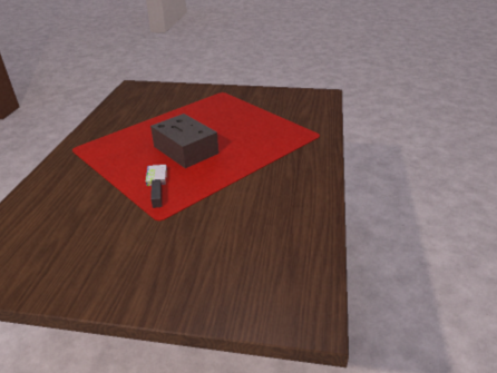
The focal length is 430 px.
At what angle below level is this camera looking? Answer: 35 degrees
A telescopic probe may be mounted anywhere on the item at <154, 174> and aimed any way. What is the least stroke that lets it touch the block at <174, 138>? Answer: 0.03 m
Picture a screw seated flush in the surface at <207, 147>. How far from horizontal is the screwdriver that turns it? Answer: 0 degrees
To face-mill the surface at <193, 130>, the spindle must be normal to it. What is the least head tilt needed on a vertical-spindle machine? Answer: 1 degree
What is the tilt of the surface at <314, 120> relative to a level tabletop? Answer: 0 degrees
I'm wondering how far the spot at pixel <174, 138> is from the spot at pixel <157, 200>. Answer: 0.16 m
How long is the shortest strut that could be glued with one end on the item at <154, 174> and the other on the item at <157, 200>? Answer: 0.01 m
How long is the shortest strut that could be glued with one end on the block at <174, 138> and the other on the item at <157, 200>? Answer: 0.07 m
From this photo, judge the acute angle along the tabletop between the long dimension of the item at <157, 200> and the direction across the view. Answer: 81 degrees
